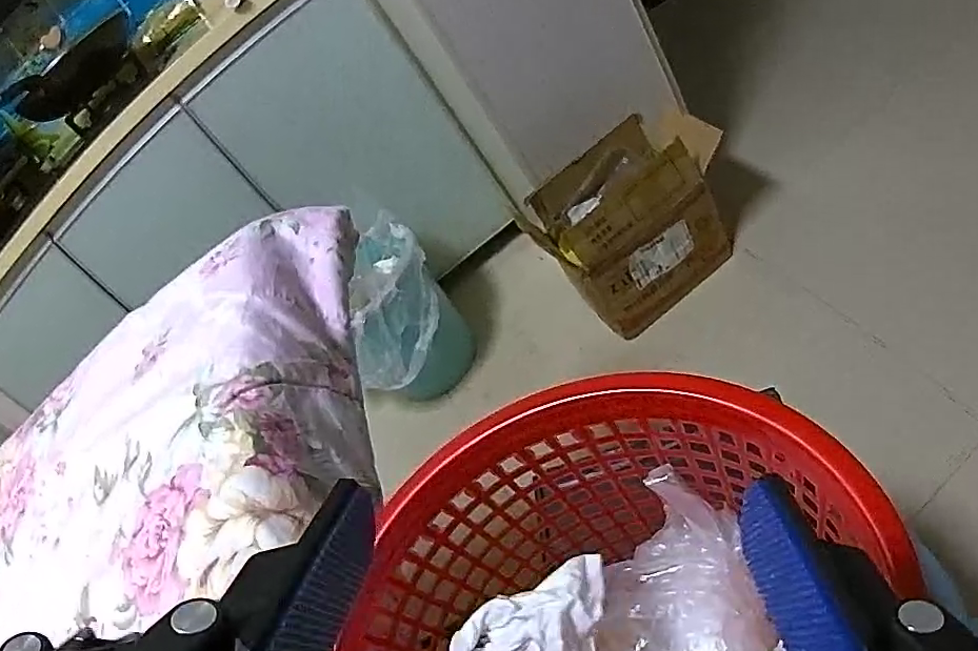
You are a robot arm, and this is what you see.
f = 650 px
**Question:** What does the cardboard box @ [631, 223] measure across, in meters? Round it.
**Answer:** 0.29 meters or so.

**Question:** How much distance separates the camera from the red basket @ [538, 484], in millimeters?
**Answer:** The camera is 256 millimeters from the red basket @ [538, 484].

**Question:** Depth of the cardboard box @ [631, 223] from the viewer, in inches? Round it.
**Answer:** The cardboard box @ [631, 223] sits about 39 inches away.

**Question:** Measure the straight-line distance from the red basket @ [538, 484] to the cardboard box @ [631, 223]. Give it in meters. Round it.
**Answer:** I'd say 0.79 meters.

